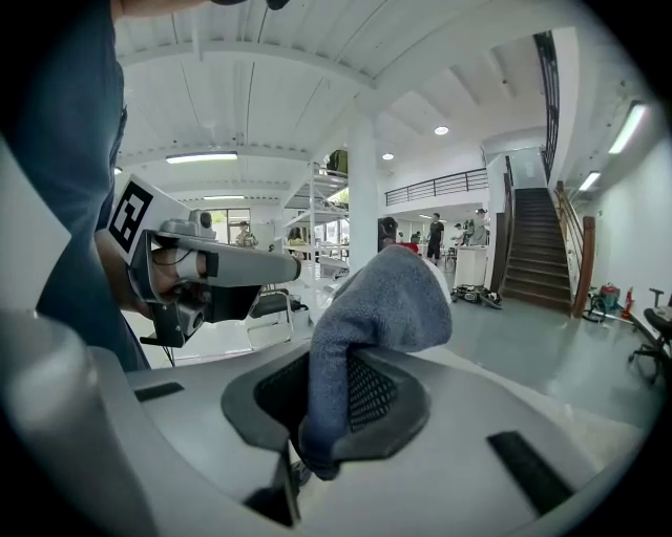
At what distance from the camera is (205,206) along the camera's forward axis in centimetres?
450.5

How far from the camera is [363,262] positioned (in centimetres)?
173.9

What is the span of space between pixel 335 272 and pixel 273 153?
2499 mm

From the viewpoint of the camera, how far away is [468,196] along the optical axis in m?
4.884

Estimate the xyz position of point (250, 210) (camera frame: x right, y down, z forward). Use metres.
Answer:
(-3.064, -1.952, 5.168)

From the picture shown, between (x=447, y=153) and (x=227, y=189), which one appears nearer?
(x=227, y=189)

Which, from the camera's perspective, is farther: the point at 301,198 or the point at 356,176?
the point at 301,198

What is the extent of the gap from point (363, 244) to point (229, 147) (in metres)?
2.947

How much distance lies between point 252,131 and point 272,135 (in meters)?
0.341

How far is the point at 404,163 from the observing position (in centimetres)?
694.9

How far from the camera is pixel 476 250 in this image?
2018 mm

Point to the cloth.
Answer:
[380, 306]

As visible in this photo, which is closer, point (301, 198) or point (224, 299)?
point (224, 299)

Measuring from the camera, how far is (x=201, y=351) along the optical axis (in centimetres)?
131.6

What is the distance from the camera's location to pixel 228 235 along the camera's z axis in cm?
494.9

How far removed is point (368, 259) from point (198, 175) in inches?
190.13

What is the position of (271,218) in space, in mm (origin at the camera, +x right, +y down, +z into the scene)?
(-2338, -1672, 5457)

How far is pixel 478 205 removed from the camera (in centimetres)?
471.3
